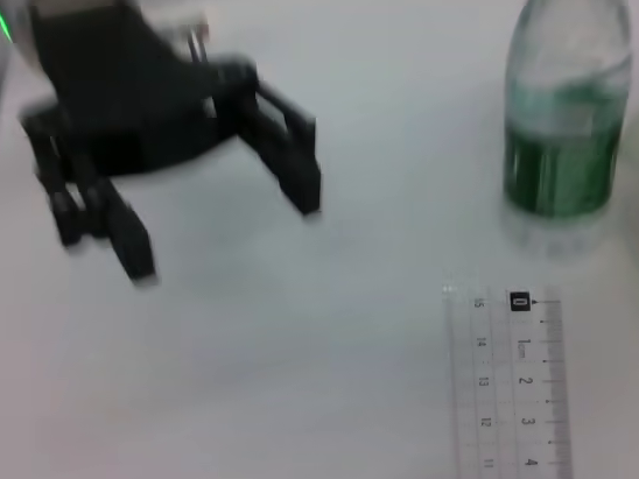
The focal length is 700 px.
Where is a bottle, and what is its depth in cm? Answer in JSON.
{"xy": [563, 105], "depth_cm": 33.4}
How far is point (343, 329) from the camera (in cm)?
38.1
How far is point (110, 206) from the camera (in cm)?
26.0
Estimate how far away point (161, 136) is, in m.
0.281
